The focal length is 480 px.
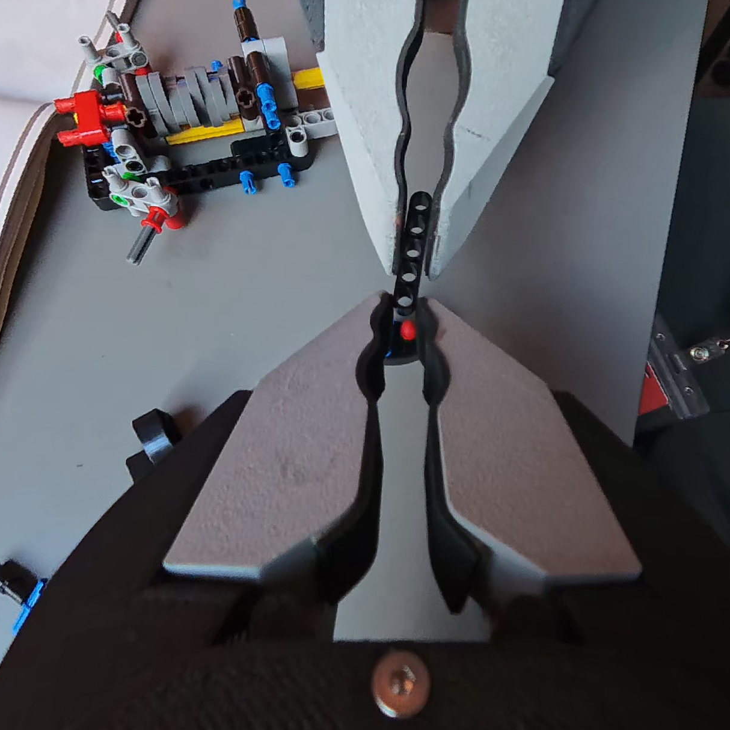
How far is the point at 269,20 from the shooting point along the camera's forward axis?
9.30 inches

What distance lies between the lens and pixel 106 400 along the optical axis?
185 mm

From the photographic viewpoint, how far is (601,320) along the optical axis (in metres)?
0.185

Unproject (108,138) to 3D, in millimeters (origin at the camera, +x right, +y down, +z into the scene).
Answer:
(-97, -88, 192)

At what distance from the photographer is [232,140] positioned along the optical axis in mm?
216

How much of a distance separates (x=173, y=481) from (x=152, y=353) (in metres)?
0.121

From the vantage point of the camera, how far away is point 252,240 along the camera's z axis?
0.662ft

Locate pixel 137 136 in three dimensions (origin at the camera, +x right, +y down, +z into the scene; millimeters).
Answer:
(-90, -92, 199)

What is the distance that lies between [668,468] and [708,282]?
12.6 cm

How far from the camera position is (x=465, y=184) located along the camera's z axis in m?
0.132

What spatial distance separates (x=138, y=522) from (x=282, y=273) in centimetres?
13.6

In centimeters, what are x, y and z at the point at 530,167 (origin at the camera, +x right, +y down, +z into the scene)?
(7.4, -8.9, 20.7)

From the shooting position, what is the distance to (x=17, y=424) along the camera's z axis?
18.3 cm

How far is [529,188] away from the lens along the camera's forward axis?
8.02 inches

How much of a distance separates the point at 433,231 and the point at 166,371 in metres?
0.112

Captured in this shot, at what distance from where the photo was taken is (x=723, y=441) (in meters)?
0.284
